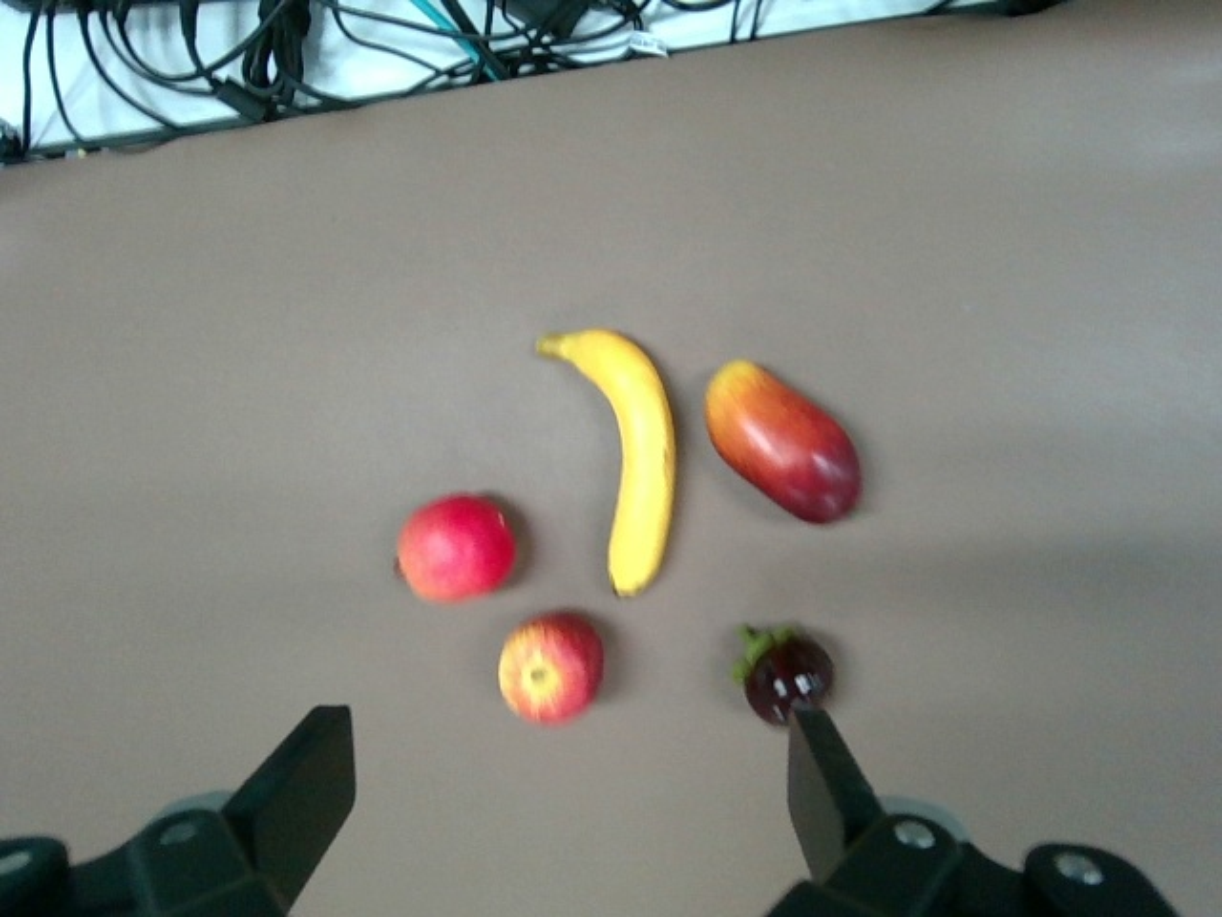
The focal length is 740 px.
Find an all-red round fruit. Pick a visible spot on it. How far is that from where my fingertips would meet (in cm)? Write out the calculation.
Where the fingertips would meet: pixel (570, 746), depth ≈ 16.4 cm
All-red round fruit: pixel (455, 543), depth ≈ 49.0 cm
Ahead = object depth - fingertip depth = 49.0 - 16.4 = 32.6 cm
Right of the fingertips ≈ -9.7 cm
Down from the fingertips ≈ -1.1 cm
Total distance = √(ahead² + right² + down²) = √(32.6² + (-9.7)² + (-1.1)²) = 34.0 cm
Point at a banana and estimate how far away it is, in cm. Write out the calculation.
Location: (604, 354)
Opposite edges: (588, 332), (661, 561)
Size in pixels = √((661 - 588)² + (561 - 332)²) = 240 px
Real size ≈ 16.2 cm
Depth = focal length × real size / size in pixels = 740 × 16.2 / 240 = 50.0 cm
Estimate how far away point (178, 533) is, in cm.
61.2
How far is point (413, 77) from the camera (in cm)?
54.7
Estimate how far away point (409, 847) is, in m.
0.582
